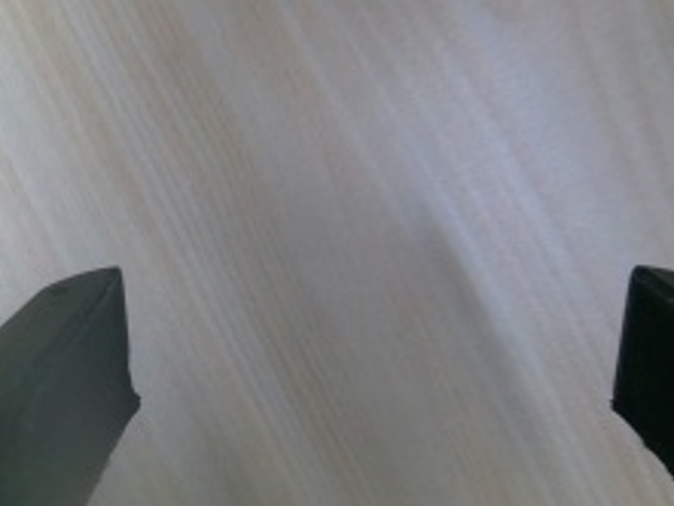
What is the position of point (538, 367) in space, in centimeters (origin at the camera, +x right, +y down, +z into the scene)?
(5.2, 3.0, 17.5)

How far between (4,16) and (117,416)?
127mm

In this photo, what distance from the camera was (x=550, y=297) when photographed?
0.567ft

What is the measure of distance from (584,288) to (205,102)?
108 millimetres

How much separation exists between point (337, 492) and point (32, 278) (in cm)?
10.1

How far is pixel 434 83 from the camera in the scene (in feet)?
0.554

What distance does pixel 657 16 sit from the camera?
16.6cm

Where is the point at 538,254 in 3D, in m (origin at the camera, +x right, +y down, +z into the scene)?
(0.051, 0.000, 0.172)

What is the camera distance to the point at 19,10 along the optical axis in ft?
0.554

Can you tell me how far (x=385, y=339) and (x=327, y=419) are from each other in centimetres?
2.7

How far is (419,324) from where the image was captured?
0.175 m

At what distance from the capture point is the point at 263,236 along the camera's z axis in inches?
6.83

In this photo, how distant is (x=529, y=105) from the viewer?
0.554 ft

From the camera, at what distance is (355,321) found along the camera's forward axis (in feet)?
0.574

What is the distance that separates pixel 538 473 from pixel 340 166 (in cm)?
9.7

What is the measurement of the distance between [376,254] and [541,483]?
7.5 cm

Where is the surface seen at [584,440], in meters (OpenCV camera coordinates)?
(0.065, 0.050, 0.176)

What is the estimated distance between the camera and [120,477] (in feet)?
0.589
